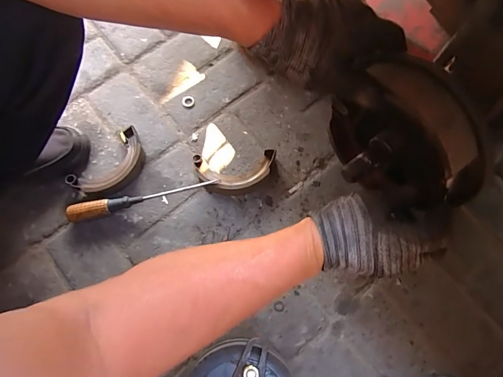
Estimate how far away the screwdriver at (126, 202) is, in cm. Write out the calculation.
Edge pixels: (65, 214), (217, 182)
Actual span across the line of sight ~ 25.9 cm
Span in the image = sqrt((217 - 65)**2 + (214 - 182)**2) = 155 px
Focal length ~ 350 px
Depth = focal length * actual span / span in the image = 350 * 25.9 / 155 = 58.5 cm
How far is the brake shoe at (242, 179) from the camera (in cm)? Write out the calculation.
Edge pixels: (193, 164), (275, 158)
Actual span across the line of sight ~ 13.9 cm
Span in the image = sqrt((275 - 193)**2 + (164 - 158)**2) = 82 px
Depth = focal length * actual span / span in the image = 350 * 13.9 / 82 = 59.3 cm
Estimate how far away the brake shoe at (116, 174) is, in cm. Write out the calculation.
Edge pixels: (69, 186), (136, 130)
Actual span across the line of sight ~ 15.0 cm
Span in the image = sqrt((136 - 69)**2 + (186 - 130)**2) = 87 px
Depth = focal length * actual span / span in the image = 350 * 15.0 / 87 = 60.3 cm
